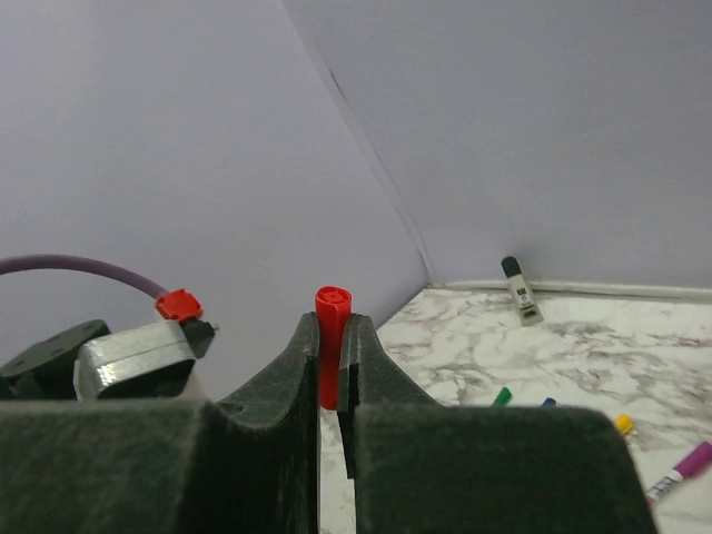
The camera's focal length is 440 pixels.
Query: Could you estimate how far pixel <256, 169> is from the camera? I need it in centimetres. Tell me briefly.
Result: 78.4 cm from the camera.
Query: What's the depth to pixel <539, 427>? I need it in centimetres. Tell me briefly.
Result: Maybe 3.4 cm.
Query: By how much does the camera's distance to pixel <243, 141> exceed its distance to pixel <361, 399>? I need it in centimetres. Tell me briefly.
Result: Pixel <243, 141> is 69.2 cm farther back.
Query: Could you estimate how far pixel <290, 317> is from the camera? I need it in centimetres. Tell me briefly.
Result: The depth is 82.4 cm.
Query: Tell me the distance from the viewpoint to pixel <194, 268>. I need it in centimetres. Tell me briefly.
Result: That's 72.2 cm.
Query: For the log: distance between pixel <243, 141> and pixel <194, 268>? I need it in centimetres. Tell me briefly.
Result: Somewhere around 23.8 cm.
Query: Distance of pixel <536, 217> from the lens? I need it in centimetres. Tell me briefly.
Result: It's about 71.4 cm away.
